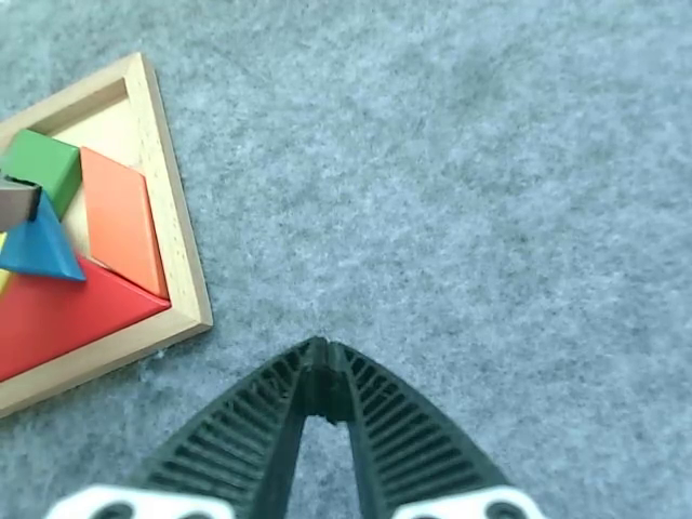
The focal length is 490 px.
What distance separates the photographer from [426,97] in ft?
0.556

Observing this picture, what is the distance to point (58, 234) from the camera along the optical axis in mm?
170

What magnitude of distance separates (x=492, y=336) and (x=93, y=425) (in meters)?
0.137

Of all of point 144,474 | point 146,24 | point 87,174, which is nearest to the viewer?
point 144,474

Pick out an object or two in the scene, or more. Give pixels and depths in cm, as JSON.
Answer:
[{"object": "triangle", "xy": [41, 249], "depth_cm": 16.6}]

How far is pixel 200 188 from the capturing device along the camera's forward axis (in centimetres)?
18.4

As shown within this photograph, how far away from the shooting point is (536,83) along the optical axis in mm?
160

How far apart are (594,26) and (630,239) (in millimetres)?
74

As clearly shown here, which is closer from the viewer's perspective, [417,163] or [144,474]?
[144,474]

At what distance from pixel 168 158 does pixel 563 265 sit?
0.143 m

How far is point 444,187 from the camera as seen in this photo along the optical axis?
159 mm

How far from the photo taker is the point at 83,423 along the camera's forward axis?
0.556 ft

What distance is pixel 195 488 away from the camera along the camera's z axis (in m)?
0.079

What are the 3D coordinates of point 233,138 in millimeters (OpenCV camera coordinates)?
(-48, -46, 186)

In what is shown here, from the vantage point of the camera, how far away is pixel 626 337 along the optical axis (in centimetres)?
13.4

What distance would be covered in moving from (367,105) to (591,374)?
0.114m

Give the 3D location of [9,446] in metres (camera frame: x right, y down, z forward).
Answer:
(-0.126, 0.067, 0.175)

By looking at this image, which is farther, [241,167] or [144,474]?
[241,167]
